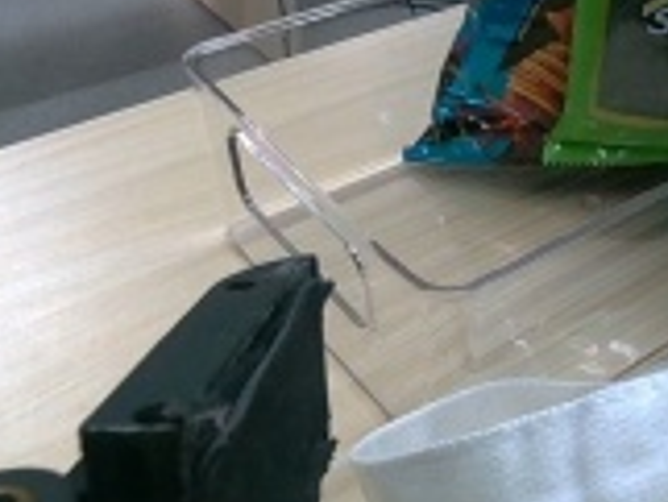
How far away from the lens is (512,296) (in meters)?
0.231

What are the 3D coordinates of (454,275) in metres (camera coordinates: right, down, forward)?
(0.046, 0.009, 0.336)

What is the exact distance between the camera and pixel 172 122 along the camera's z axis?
1.420ft

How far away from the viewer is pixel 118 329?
0.331 metres

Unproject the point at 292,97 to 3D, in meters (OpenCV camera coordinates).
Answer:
(-0.015, -0.062, 0.376)

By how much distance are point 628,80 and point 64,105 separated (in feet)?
5.105

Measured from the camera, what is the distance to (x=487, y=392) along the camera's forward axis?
23.6cm

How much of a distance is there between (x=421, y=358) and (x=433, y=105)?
0.501ft

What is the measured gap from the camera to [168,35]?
1.941 metres

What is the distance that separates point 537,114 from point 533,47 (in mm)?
27

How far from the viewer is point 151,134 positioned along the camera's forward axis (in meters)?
0.426

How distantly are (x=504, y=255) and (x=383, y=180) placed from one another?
6.9cm

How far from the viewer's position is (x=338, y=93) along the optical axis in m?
0.389

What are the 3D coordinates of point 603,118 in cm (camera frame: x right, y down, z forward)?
(9.6, -4.8, 31.0)

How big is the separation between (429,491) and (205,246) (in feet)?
0.693

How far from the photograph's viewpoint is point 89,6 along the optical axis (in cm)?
205.5

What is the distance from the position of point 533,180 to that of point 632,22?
0.105 metres

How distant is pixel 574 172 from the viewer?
0.379 metres
